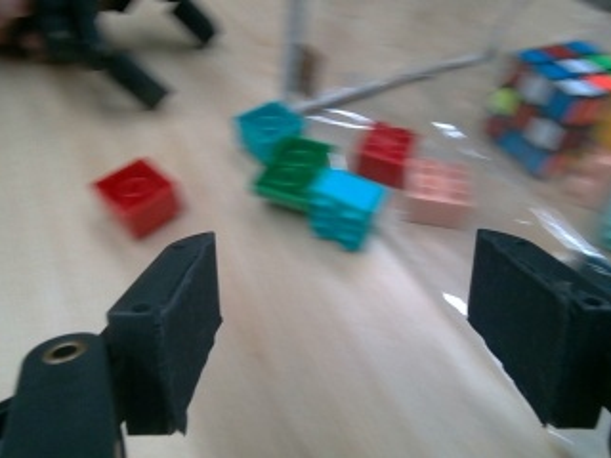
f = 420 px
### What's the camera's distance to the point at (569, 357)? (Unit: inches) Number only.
2.7

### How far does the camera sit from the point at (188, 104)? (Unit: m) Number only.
0.298

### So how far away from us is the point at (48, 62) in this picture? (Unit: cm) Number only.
32.7

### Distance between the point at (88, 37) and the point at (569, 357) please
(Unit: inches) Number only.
11.5

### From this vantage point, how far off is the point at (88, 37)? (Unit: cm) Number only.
25.6

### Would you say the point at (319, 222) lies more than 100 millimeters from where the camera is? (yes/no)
yes

